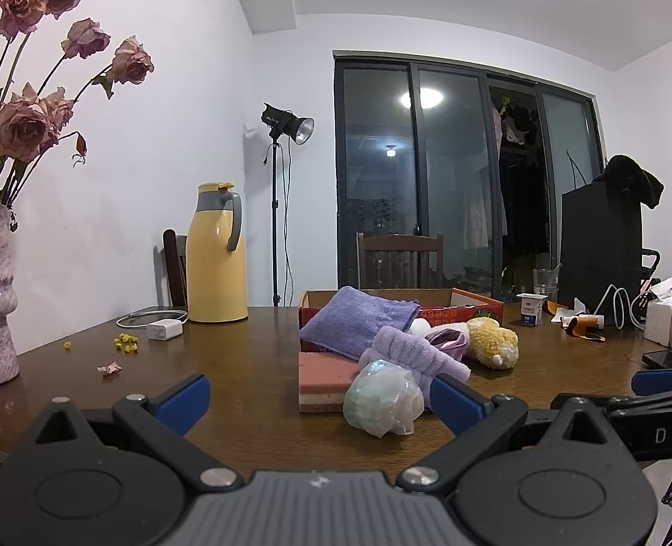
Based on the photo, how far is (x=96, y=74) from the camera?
582 millimetres

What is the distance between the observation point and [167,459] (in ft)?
0.197

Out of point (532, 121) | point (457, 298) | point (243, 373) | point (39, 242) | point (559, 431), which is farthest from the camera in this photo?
point (532, 121)

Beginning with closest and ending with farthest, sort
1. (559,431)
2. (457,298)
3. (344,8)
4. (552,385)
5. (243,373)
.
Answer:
(559,431) < (552,385) < (243,373) < (457,298) < (344,8)

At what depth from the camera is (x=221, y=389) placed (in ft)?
1.197

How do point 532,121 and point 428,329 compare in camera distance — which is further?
point 532,121

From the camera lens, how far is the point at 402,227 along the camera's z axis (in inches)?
94.12

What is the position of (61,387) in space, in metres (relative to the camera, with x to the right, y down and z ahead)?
(-0.347, 0.140, 0.317)

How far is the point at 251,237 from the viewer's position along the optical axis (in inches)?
87.16

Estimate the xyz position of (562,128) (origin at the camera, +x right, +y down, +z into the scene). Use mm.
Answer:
(1915, -1243, 2265)

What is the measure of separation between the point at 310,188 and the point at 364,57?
1.131 meters

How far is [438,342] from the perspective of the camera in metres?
0.390

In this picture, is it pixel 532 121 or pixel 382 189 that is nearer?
pixel 382 189

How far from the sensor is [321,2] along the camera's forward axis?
6.456ft

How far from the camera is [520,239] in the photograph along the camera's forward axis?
275.1 cm

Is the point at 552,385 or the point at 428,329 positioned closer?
the point at 552,385

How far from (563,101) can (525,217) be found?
1.147m

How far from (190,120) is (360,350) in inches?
50.09

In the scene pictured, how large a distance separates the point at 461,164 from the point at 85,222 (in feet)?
7.806

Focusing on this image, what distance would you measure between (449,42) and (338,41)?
85.8cm

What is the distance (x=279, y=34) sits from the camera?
2.135m

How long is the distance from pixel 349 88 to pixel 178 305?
2.049 meters

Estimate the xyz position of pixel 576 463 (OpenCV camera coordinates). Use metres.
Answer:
(0.052, 0.040, 0.052)
